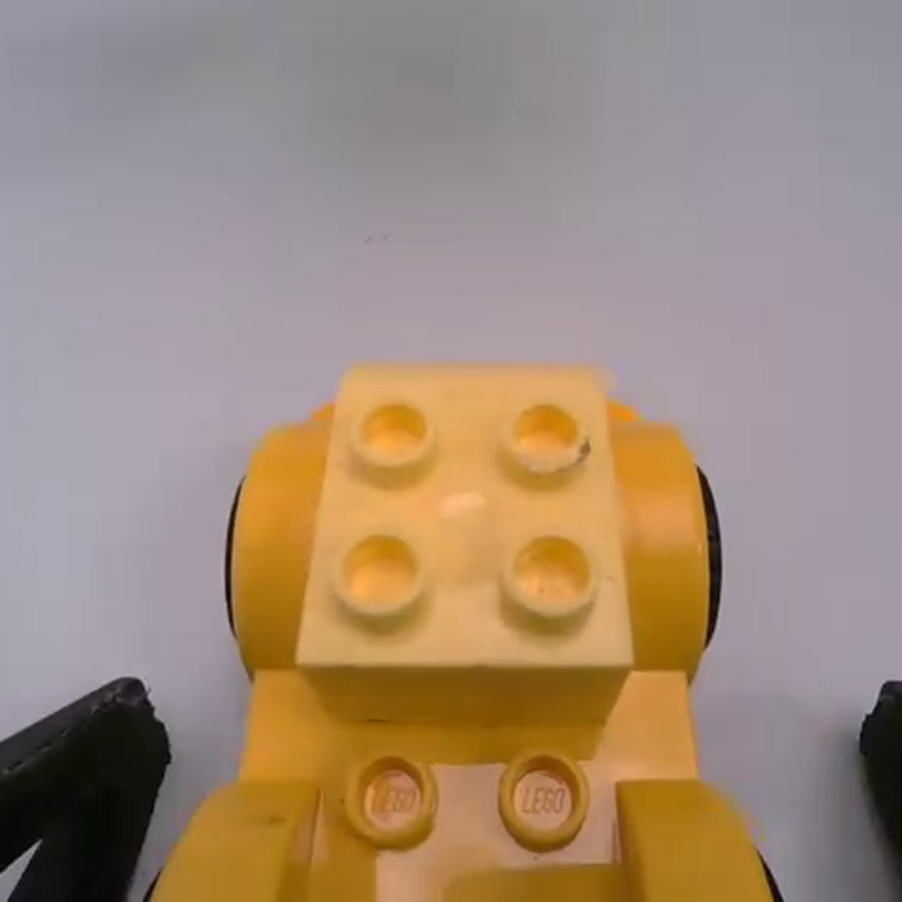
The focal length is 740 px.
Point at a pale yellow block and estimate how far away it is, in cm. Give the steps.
Pixel: (444, 480)
Opposite edges: (464, 367), (464, 722)
Size in pixels = 722 − 367 = 355 px
Actual size ≈ 4.0 cm
Depth = focal length × actual size / size in pixels = 740 × 4.0 / 355 = 8.3 cm
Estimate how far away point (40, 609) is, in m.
0.112
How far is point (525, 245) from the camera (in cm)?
16.1
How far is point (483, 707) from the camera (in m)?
0.077
